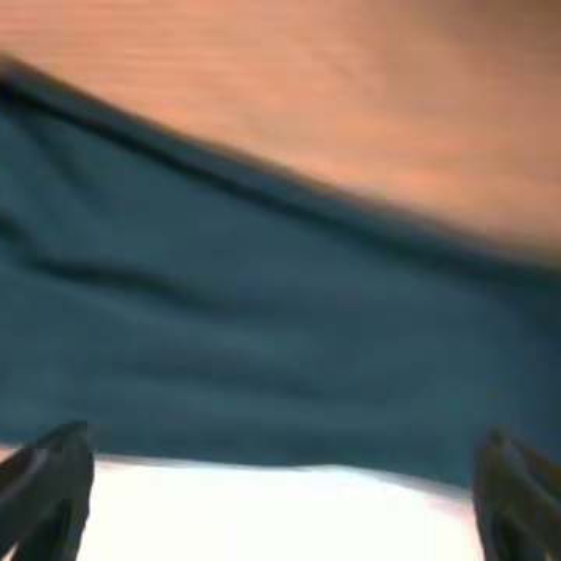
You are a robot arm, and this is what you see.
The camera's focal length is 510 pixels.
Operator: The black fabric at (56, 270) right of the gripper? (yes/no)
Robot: No
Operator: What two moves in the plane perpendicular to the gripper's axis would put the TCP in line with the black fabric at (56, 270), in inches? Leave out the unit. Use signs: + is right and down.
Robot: (-5.5, 2.1)
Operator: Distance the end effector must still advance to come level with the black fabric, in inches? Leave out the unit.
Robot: 8.3
